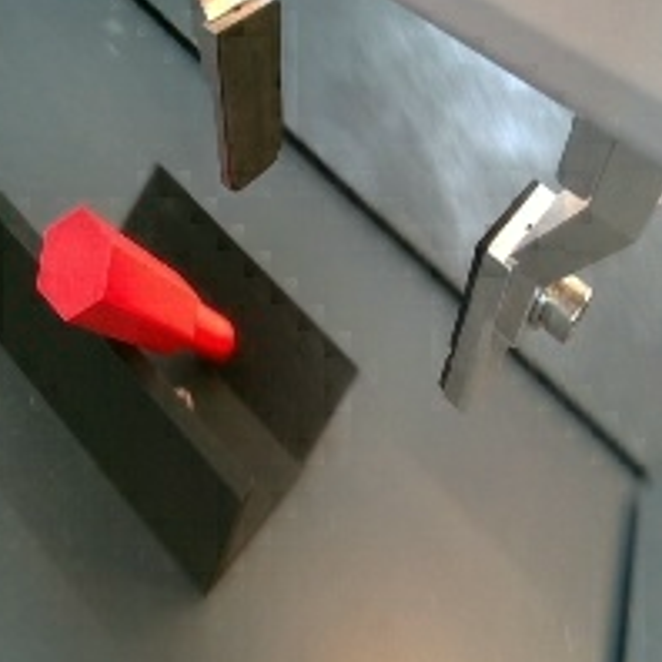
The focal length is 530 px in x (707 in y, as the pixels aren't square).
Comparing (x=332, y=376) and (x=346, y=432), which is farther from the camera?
(x=346, y=432)

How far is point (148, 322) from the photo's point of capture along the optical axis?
154 mm

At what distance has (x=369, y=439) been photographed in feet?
0.832

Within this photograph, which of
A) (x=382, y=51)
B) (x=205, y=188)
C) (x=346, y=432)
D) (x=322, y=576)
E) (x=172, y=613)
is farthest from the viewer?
(x=382, y=51)

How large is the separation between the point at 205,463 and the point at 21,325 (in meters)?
0.090

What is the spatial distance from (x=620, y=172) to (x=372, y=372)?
0.196m

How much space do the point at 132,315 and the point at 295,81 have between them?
0.279 metres

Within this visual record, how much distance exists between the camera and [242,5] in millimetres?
123

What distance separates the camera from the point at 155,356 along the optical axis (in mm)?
221

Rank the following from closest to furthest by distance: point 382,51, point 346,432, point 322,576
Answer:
1. point 322,576
2. point 346,432
3. point 382,51

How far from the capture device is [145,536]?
18.3 cm

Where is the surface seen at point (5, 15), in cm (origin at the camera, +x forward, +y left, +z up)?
(33.5, 21.0, 15.3)

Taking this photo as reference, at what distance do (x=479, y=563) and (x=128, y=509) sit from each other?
0.154 metres

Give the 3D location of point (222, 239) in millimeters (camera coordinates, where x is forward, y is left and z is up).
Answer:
(235, 49, 31)

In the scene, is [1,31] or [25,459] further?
[1,31]

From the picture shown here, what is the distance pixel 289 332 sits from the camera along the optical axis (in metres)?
0.225

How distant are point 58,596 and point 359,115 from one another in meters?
0.302

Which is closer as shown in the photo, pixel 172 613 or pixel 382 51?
pixel 172 613

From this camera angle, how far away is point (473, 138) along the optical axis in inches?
14.47

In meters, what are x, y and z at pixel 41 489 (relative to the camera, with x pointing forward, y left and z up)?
(0.177, 0.101, -0.042)

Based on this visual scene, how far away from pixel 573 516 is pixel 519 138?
7.55 inches

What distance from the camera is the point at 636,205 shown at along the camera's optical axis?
93 mm

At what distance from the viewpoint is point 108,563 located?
173mm
